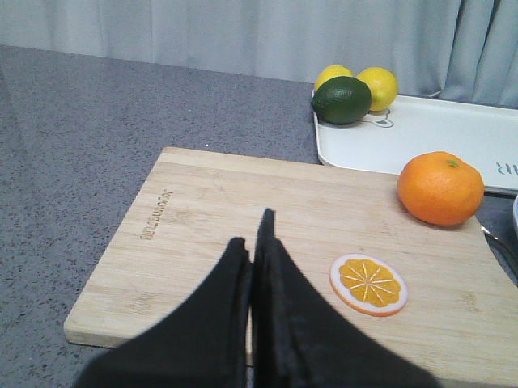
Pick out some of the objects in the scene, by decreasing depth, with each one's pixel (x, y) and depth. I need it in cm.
1. yellow lemon: [329, 72], 62.5 cm
2. yellow lemon: [382, 83], 59.9 cm
3. white tray: [486, 137], 59.6 cm
4. green avocado: [341, 100], 54.3 cm
5. orange fruit: [437, 187], 35.4 cm
6. orange slice: [367, 284], 30.1 cm
7. wooden cutting board: [459, 321], 28.6 cm

